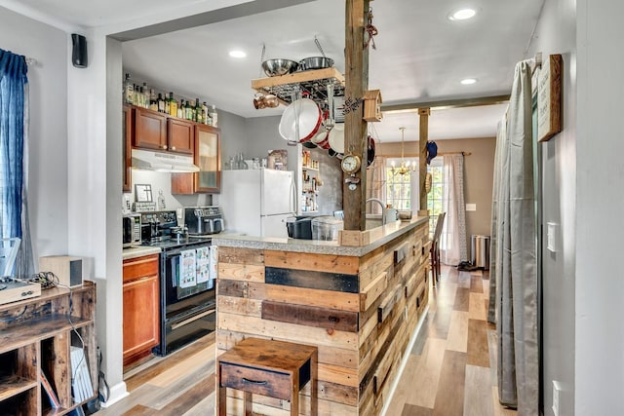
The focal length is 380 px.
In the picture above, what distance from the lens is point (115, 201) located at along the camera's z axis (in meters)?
2.57

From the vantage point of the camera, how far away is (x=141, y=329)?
9.97 feet

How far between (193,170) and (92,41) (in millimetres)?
1640

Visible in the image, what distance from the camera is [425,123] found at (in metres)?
4.82

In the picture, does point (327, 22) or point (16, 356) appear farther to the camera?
point (327, 22)

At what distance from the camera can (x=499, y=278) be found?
2682 mm

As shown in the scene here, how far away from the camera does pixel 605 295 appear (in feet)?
4.62

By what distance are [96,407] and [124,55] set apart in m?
2.63

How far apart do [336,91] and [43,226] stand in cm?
220

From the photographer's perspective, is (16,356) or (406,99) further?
(406,99)

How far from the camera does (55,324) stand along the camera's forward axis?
223 centimetres

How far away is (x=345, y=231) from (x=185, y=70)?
253 cm

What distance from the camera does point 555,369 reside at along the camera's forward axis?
1848mm

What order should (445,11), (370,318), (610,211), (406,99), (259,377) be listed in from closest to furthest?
(610,211), (259,377), (370,318), (445,11), (406,99)

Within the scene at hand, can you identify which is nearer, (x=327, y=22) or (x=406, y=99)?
(x=327, y=22)

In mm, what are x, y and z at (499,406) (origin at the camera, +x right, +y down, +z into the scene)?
(1218, 1291, 2453)

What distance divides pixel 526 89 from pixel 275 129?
3.65 m

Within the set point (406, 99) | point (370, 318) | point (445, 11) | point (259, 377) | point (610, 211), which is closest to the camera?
point (610, 211)

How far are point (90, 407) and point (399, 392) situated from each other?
2021 millimetres

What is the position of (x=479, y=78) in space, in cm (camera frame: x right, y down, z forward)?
(166, -129, 376)

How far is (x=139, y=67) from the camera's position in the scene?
11.2 ft

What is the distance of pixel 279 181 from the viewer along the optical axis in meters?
4.70

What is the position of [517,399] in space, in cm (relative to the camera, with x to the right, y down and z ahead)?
(128, 120, 237)
